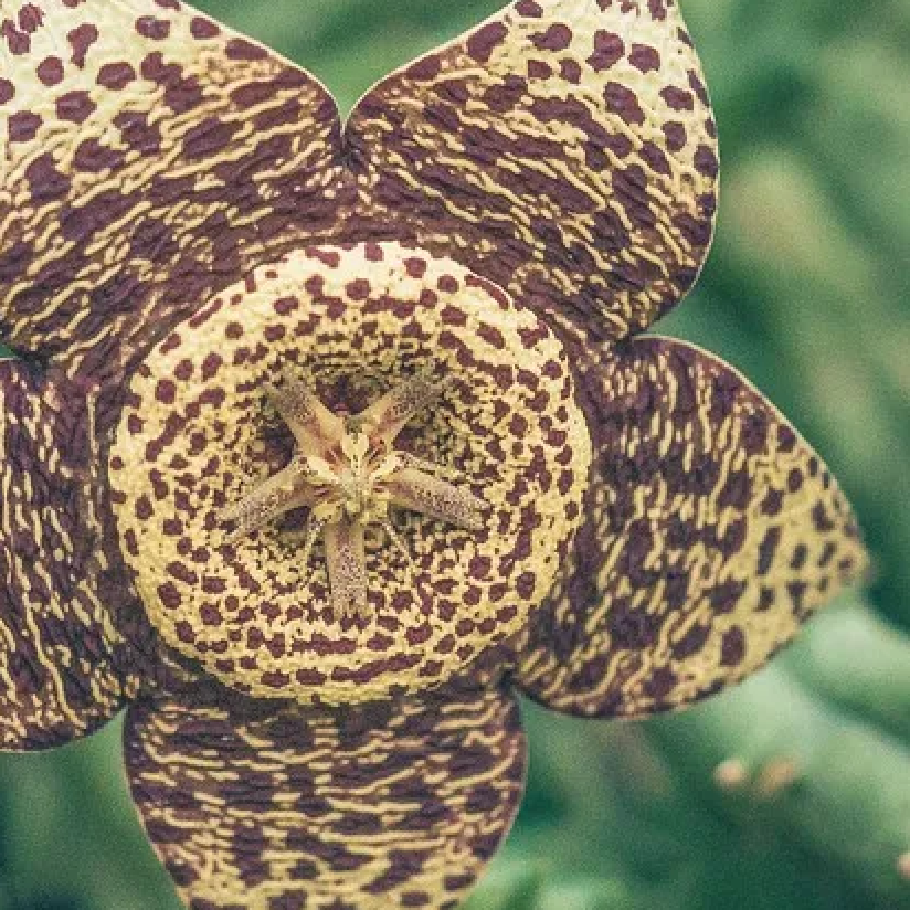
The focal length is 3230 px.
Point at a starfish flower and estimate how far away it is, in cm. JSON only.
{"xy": [319, 440], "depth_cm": 18.4}
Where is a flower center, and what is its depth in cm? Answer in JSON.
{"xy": [347, 473], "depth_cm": 18.1}
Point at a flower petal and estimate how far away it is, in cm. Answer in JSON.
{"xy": [124, 155], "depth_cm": 18.1}
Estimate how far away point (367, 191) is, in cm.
18.6
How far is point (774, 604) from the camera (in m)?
0.197
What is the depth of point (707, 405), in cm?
19.2
